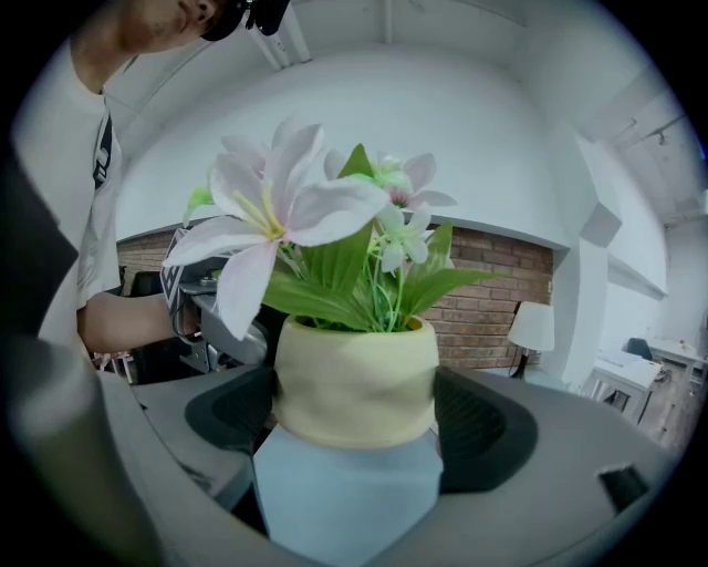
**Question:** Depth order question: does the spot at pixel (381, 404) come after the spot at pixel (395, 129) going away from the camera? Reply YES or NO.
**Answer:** NO.

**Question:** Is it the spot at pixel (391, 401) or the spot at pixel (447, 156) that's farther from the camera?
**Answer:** The spot at pixel (447, 156).

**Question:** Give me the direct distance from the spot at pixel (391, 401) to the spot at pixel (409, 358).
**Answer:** 0.8 inches.

